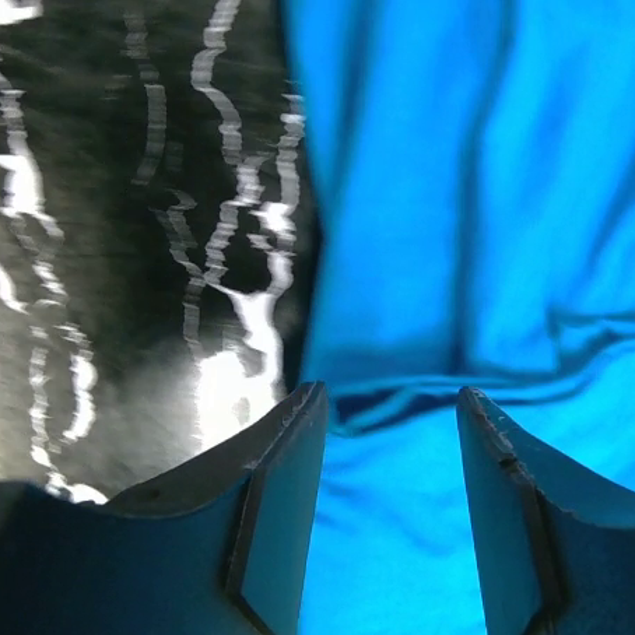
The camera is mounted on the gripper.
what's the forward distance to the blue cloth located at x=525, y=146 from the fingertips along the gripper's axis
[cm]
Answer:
9 cm
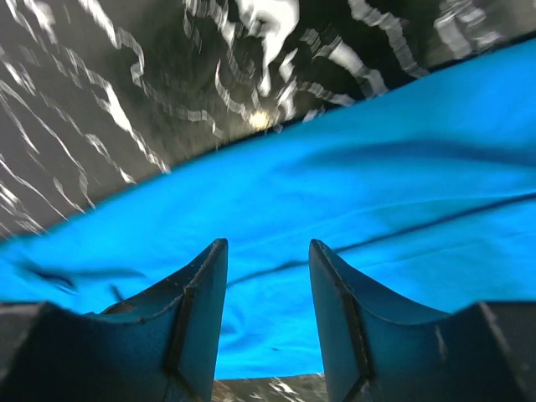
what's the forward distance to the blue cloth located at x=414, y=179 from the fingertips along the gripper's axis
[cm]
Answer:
5 cm
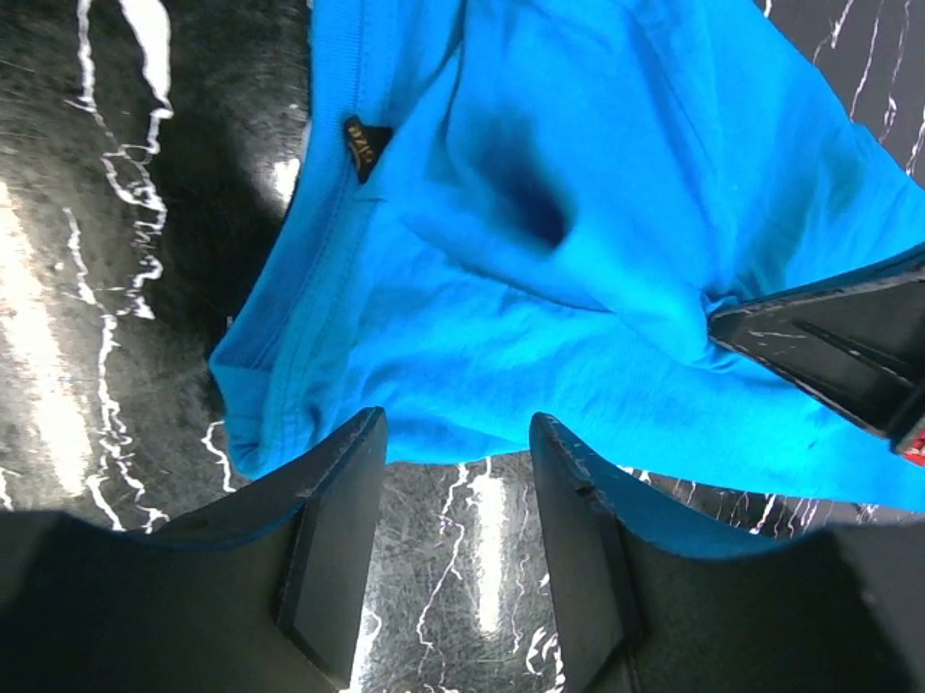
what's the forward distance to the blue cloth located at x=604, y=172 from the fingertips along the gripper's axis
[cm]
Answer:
10 cm
